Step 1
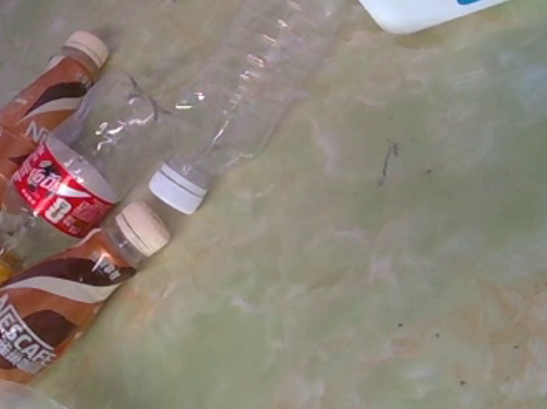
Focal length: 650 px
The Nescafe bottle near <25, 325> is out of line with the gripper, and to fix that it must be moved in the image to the right.
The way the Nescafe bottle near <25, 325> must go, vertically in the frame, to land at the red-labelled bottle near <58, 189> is up.
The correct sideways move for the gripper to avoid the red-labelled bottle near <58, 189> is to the right.
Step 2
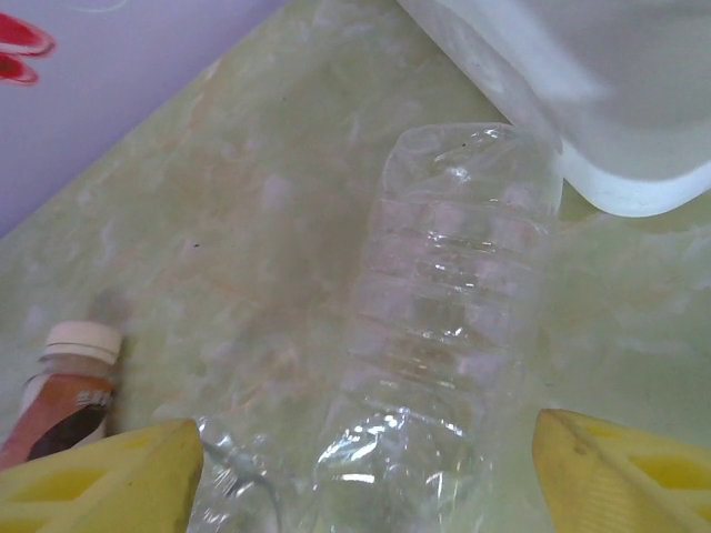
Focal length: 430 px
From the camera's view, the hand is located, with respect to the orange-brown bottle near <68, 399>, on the right.
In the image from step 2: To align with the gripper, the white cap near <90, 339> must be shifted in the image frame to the right.
